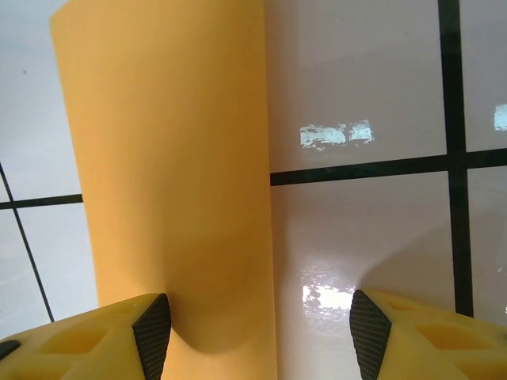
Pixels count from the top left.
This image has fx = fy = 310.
Q: To get my fingers lined up with the orange sheet seen at [162, 77], which way and how far do I move sideways? Use a full sentence.
A: The sideways correction needed to align the end effector with the orange sheet seen at [162, 77] is 28 millimetres to the left.
Q: In gripper-forward terms, how far away is the orange sheet seen at [162, 77] from the tips? Use a full sentence.
A: Counting only the direction the gripper points, the orange sheet seen at [162, 77] is ahead of the jaw tips by 25 millimetres.
Q: In the tool frame, where vertically is the orange sheet seen at [162, 77] compared with the gripper's line of pointing? Use a full sentence.
A: Measured in the wrist cam image, the orange sheet seen at [162, 77]'s vertical distance from the end effector's aim line is 62 millimetres up.
